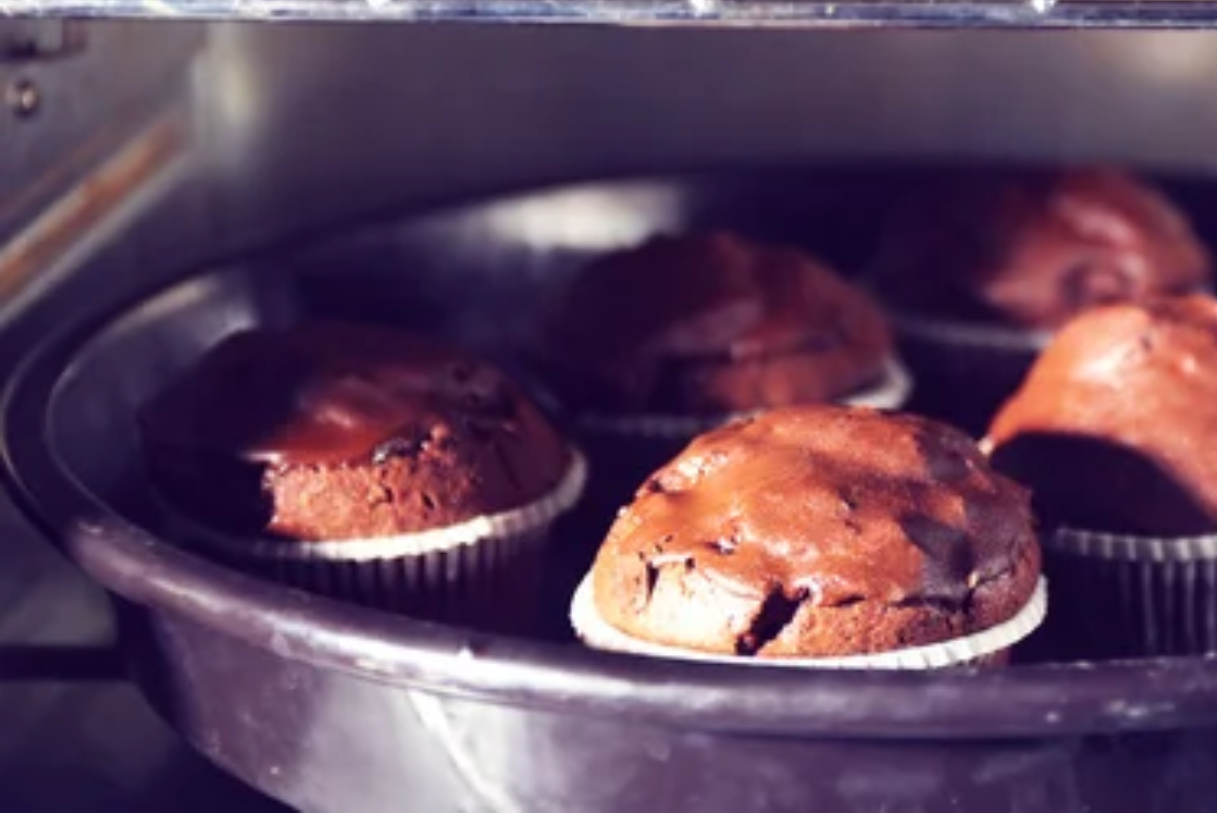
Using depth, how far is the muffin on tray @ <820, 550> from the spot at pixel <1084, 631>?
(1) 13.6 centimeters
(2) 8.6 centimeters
(2)
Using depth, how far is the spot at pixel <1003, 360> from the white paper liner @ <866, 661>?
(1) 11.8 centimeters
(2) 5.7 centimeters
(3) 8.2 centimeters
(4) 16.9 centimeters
(4)
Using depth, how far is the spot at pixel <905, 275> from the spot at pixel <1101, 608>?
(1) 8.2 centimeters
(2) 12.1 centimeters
(2)
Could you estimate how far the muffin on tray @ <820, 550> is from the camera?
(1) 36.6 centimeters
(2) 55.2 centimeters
(2)
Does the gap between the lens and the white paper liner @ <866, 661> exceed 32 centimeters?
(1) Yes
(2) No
(1)
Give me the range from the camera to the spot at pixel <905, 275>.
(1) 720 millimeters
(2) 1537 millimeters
(1)
